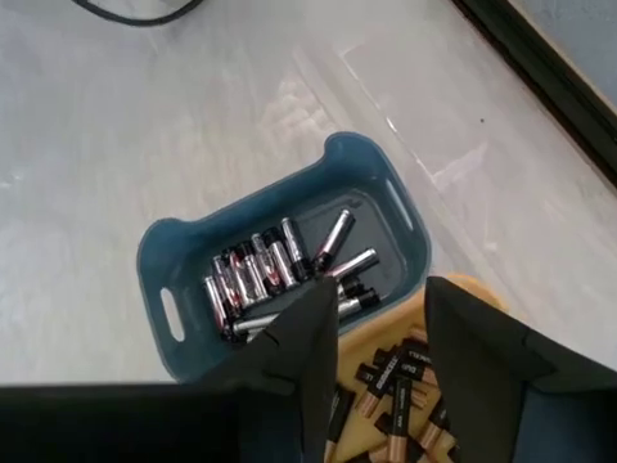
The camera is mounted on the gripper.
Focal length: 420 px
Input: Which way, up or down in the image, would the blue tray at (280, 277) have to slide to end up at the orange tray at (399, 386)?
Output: Down
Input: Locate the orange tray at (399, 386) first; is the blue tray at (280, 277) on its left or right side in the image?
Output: Left
